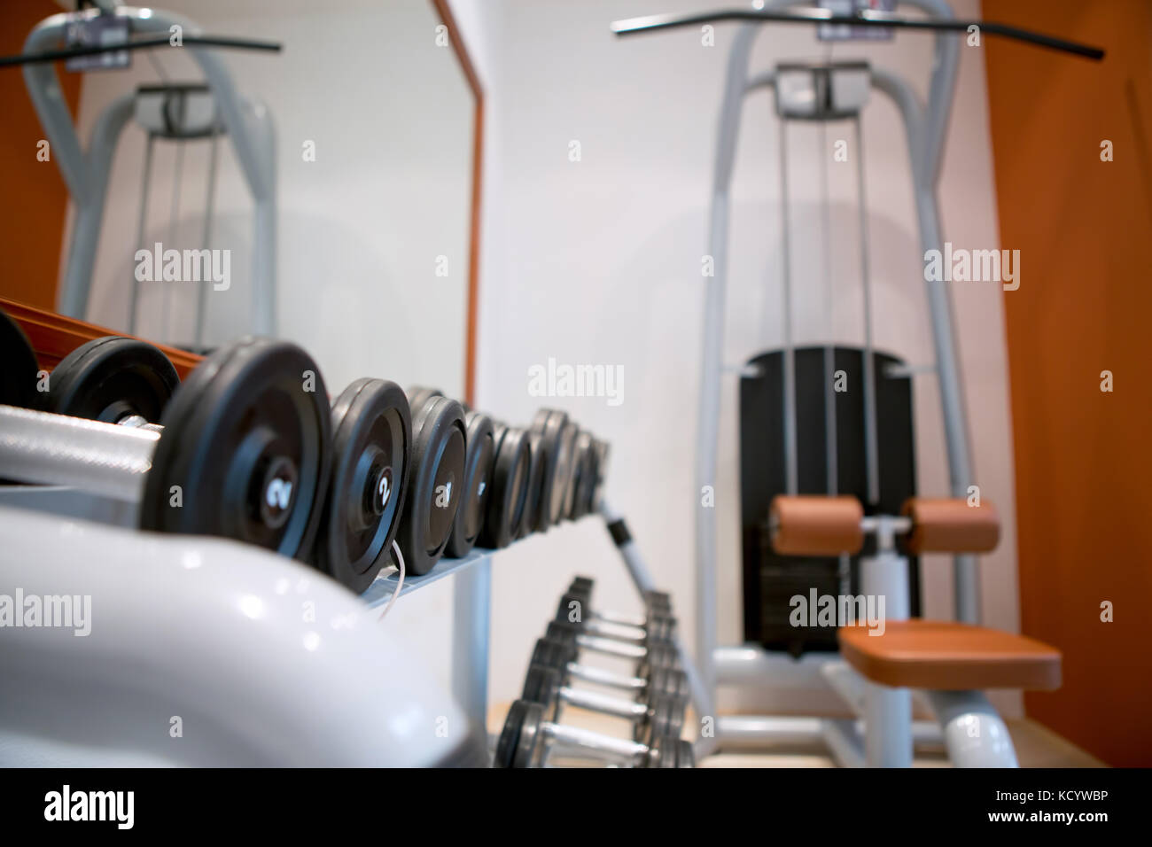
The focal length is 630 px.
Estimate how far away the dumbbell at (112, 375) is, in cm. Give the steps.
Opposite edges: (48, 379), (179, 379)
True size ≈ 11.7 cm
Size in the image = 179 − 48 = 131 px
Distance from the camera = focal length × true size ÷ size in the image = 630 × 11.7 ÷ 131 = 56.3 cm
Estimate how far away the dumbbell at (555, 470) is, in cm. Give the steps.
Opposite edges: (554, 409), (557, 524)
True size ≈ 19.6 cm
Size in the image = √((557 − 554)² + (524 − 409)²) = 115 px
Distance from the camera = focal length × true size ÷ size in the image = 630 × 19.6 ÷ 115 = 107.4 cm
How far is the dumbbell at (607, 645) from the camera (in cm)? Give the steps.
Opposite edges: (544, 638), (677, 644)
True size ≈ 26.3 cm
Size in the image = √((677 − 544)² + (644 − 638)²) = 133 px
Distance from the camera = focal length × true size ÷ size in the image = 630 × 26.3 ÷ 133 = 124.6 cm
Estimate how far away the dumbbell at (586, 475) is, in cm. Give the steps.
Opposite edges: (588, 432), (573, 521)
True size ≈ 21.1 cm
Size in the image = √((588 − 573)² + (521 − 432)²) = 90 px
Distance from the camera = focal length × true size ÷ size in the image = 630 × 21.1 ÷ 90 = 147.7 cm
